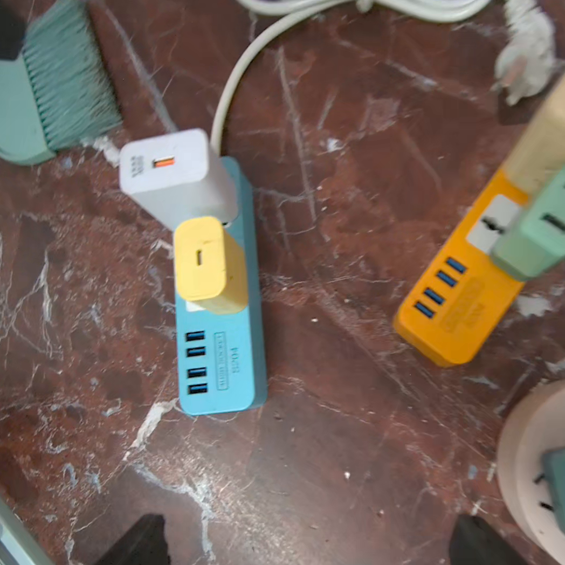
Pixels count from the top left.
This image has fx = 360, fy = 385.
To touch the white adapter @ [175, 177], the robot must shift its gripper 2.9 inches left, 2.6 inches up and 5.6 inches forward.
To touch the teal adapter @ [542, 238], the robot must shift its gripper 4.2 inches right, 1.8 inches up and 4.1 inches forward.
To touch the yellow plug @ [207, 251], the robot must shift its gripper 2.2 inches left, 1.3 inches up and 5.0 inches forward.
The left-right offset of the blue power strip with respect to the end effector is 2.2 inches left.
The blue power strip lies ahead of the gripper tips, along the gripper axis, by 5.1 inches.
